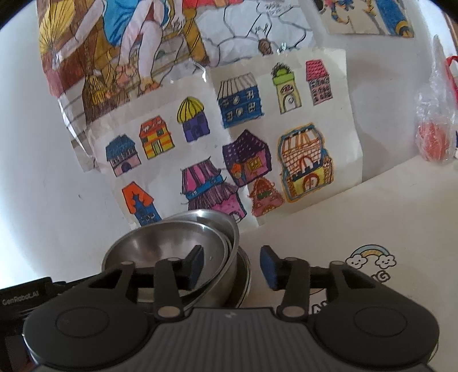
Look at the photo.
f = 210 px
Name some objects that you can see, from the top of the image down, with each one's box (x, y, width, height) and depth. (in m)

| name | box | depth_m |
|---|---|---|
| paper with house drawings | [88, 49, 274, 182] | 0.269 |
| colored drawing poster | [210, 49, 152, 175] | 0.277 |
| colored drawing poster | [88, 74, 170, 155] | 0.259 |
| stainless steel bowl | [102, 220, 127, 82] | 0.196 |

